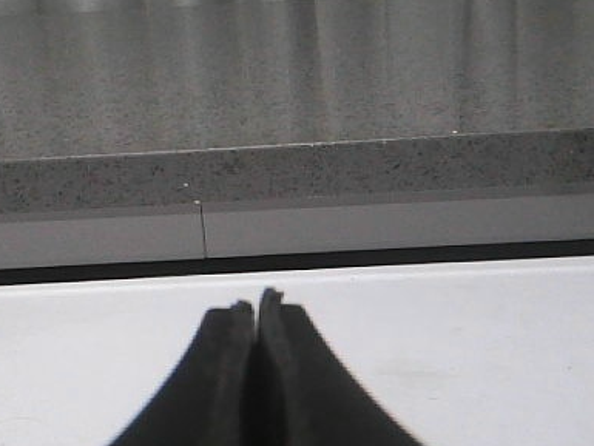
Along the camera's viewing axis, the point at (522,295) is 0.504 m out.
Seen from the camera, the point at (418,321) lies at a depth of 0.482 m.
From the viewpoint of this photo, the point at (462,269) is 0.539 m away.
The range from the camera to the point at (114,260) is 0.546 m.
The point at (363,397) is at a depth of 0.086 m.
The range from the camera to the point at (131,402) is 0.421 m.
